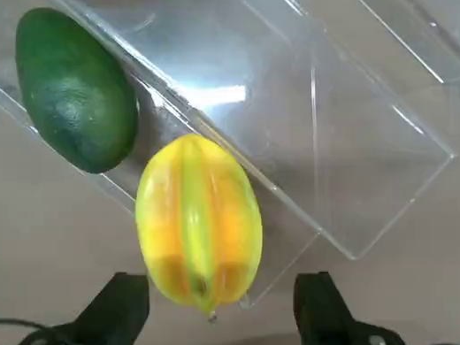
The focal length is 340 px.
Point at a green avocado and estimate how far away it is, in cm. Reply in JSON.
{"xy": [77, 91], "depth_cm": 17.5}
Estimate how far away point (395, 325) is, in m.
0.291
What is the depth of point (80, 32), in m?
0.186
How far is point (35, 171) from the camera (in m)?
0.260
